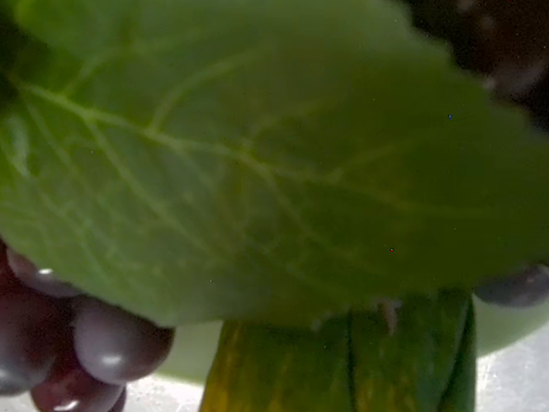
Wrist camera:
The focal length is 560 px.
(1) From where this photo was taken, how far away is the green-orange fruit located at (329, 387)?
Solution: Approximately 7.7 cm.
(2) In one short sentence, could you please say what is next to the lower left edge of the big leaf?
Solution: A cluster of dark purple, grape-like fruit is next to the leaf's lower left edge.
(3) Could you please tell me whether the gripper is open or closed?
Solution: Can't tell; no gripper visible
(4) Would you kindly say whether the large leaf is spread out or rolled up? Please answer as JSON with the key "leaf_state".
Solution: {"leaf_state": "spread out"}
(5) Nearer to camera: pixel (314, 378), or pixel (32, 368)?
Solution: Pixel (314, 378).
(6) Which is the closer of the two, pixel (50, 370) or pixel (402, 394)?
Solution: Pixel (402, 394).
